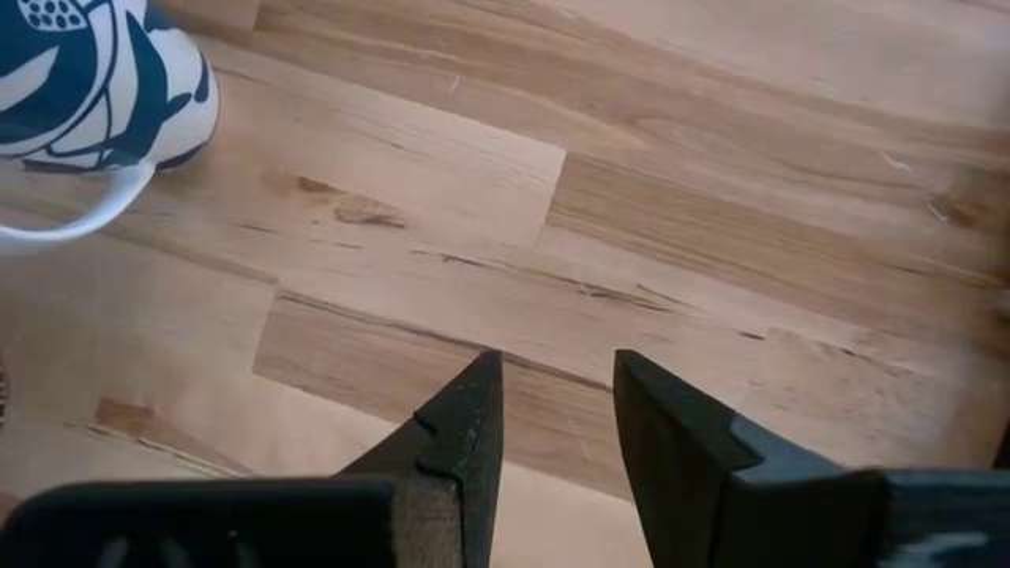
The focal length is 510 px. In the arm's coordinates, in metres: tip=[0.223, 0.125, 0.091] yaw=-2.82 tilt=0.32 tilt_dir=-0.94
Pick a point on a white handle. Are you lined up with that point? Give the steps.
White handle: pixel (22, 242)
Where the gripper would land: (565, 315)
Offset right in the picture ~ -0.156 m
Offset up in the picture ~ 0.030 m
Picture right, in the arm's axes = (cos(yaw), sin(yaw)) = (cos(-2.82), sin(-2.82)) = (-0.949, -0.316)
Picture up, in the arm's axes = (-sin(yaw), cos(yaw)) = (0.316, -0.949)
Move = offset right * picture right + offset up * picture up = -0.156 * (-0.949, -0.316) + 0.030 * (0.316, -0.949) = (0.158, 0.021) m
Target = tip + move = (0.223, 0.125) + (0.158, 0.021) = (0.381, 0.146) m
Length of the move = sqrt(0.158**2 + 0.021**2) = 0.159 m
Lined up (within 0.02 m)? 0.159 >= 0.02, so no
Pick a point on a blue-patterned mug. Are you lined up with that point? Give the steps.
Blue-patterned mug: pixel (106, 78)
Where the gripper would land: (565, 315)
Offset right in the picture ~ -0.140 m
Offset up in the picture ~ 0.079 m
Picture right, in the arm's axes = (cos(yaw), sin(yaw)) = (cos(-2.82), sin(-2.82)) = (-0.949, -0.316)
Picture up, in the arm's axes = (-sin(yaw), cos(yaw)) = (0.316, -0.949)
Move = offset right * picture right + offset up * picture up = -0.140 * (-0.949, -0.316) + 0.079 * (0.316, -0.949) = (0.158, -0.031) m
Target = tip + move = (0.223, 0.125) + (0.158, -0.031) = (0.381, 0.094) m
Length of the move = sqrt(0.158**2 + (-0.031)**2) = 0.161 m
Lined up (within 0.02 m)? 0.161 >= 0.02, so no
